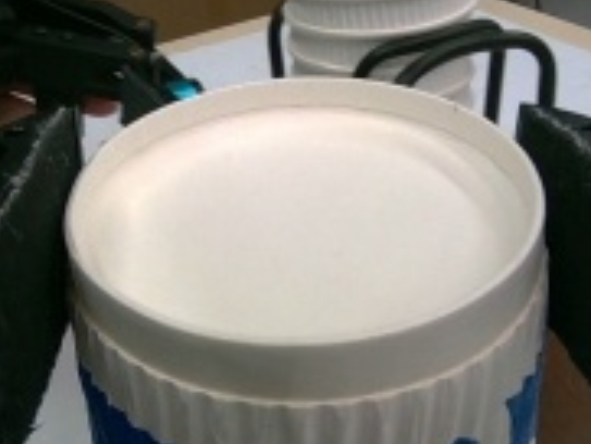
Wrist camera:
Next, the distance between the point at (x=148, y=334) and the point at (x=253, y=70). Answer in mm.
512 millimeters
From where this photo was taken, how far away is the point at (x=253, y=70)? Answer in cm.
57.0 centimeters
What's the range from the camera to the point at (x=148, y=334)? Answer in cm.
7.6 centimeters
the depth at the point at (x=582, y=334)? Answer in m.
0.096 meters
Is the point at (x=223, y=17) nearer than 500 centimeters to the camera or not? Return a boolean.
True
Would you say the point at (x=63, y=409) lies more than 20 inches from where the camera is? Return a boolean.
False
